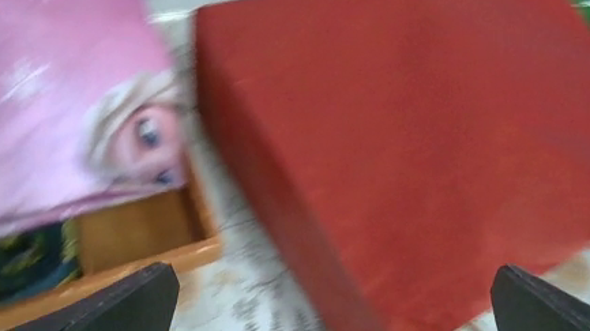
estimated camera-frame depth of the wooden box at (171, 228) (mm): 410
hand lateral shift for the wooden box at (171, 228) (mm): left by 131
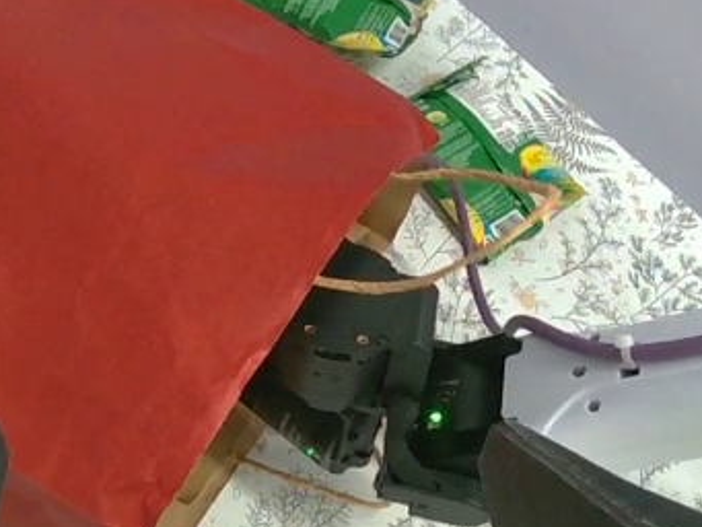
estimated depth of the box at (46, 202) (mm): 332
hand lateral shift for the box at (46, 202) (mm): left by 85
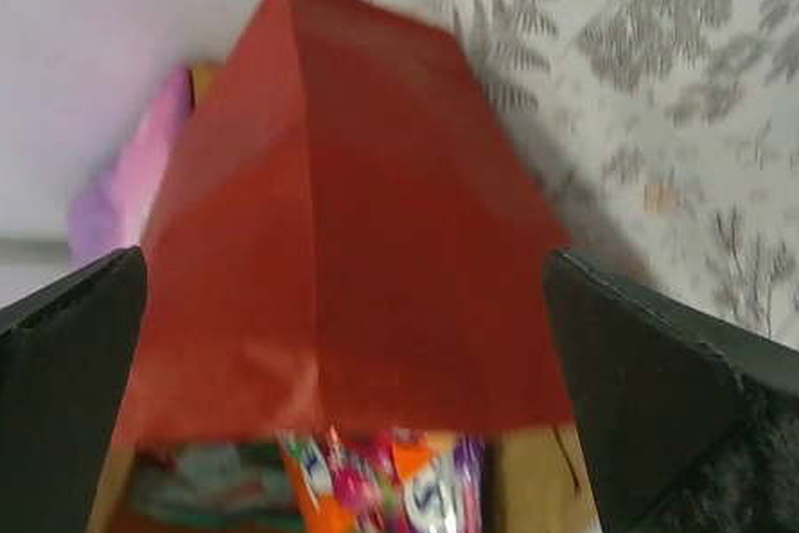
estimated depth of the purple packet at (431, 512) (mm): 353
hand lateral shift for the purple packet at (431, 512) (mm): right by 43
